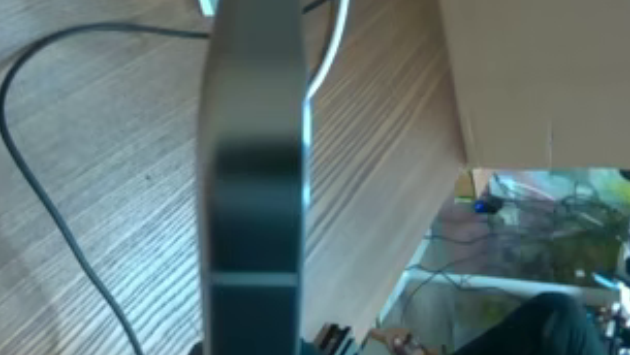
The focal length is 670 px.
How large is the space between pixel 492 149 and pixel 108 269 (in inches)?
25.14

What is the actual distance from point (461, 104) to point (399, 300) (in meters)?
1.842

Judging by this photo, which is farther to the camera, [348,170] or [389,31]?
[389,31]

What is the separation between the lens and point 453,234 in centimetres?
279.0

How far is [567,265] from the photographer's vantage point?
2.463 m

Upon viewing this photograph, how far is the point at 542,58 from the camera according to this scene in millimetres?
816

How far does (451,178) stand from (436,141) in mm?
75

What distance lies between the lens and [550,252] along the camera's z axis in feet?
8.531

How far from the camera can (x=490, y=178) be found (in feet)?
9.053

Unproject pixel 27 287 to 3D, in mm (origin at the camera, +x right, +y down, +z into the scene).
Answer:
(-156, 60, 355)

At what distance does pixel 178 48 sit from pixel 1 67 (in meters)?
0.137

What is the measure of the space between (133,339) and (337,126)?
0.295m

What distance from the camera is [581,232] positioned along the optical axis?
8.299ft

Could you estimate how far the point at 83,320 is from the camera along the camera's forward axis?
1.279 ft

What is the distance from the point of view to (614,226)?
2.435 metres

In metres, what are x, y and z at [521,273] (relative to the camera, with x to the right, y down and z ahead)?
(0.768, 0.358, 2.609)

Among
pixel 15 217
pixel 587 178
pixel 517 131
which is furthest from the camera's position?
pixel 587 178

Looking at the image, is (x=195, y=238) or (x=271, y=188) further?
(x=195, y=238)

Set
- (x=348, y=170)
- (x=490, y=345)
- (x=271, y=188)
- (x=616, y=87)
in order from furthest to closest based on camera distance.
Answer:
(x=490, y=345) > (x=616, y=87) > (x=348, y=170) > (x=271, y=188)

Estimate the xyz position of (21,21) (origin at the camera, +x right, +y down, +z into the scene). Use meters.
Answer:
(-0.157, -0.083, 0.342)

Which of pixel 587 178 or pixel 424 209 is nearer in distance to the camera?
pixel 424 209

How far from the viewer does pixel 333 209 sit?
0.635 meters

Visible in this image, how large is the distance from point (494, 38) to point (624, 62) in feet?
0.478
